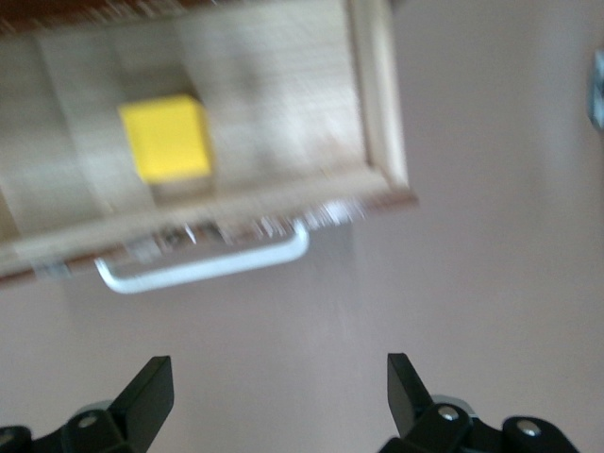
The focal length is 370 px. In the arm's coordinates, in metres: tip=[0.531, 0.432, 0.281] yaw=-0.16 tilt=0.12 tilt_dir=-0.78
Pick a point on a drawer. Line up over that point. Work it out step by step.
Drawer: at (293, 77)
Where the gripper would land: (269, 234)
Offset right in the picture ≈ 0.021 m
Offset up in the picture ≈ 0.153 m
Picture right, in the arm's axes = (cos(yaw), sin(yaw)) = (cos(-0.16), sin(-0.16)) = (0.987, -0.159)
Picture up, in the arm's axes = (-sin(yaw), cos(yaw)) = (0.159, 0.987)
Move = offset right · picture right + offset up · picture up = 0.021 · (0.987, -0.159) + 0.153 · (0.159, 0.987) = (0.045, 0.148) m
Target = tip + move = (0.531, 0.432) + (0.045, 0.148) = (0.576, 0.580) m
Length of the move = √(0.045² + 0.148²) = 0.155 m
Lined up already (within 0.02 m)? 0.155 ≥ 0.02, so no
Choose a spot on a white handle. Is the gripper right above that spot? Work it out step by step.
White handle: at (284, 252)
Where the gripper would land: (269, 234)
Offset right in the picture ≈ 0.009 m
Offset up in the picture ≈ 0.019 m (measured in the arm's xy plane; from this camera angle, the point appears below the landing spot)
Picture right, in the arm's axes = (cos(yaw), sin(yaw)) = (cos(-0.16), sin(-0.16)) = (0.987, -0.159)
Picture up, in the arm's axes = (-sin(yaw), cos(yaw)) = (0.159, 0.987)
Move = offset right · picture right + offset up · picture up = 0.009 · (0.987, -0.159) + 0.019 · (0.159, 0.987) = (0.012, 0.017) m
Target = tip + move = (0.531, 0.432) + (0.012, 0.017) = (0.543, 0.449) m
Length of the move = √(0.012² + 0.017²) = 0.021 m
Lined up (within 0.02 m)? 0.021 ≥ 0.02, so no
